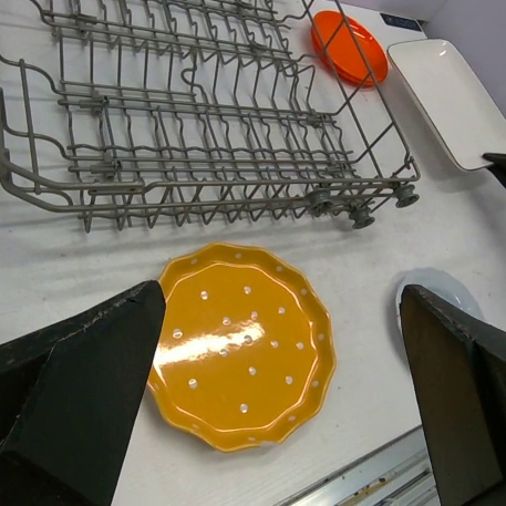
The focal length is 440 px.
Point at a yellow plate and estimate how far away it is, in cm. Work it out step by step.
Pixel: (243, 368)
Edge pixels: (233, 450), (255, 248)
Size in pixels = √((255 − 233)² + (450 − 248)²) = 203 px
Physical size ≈ 19.2 cm
Distance from the camera = focal length × physical size ÷ size in pixels = 440 × 19.2 ÷ 203 = 41.6 cm
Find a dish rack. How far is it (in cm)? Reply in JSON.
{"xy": [174, 96], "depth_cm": 52.3}
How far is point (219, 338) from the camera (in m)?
0.412
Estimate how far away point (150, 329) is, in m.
0.137
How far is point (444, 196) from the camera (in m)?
0.685
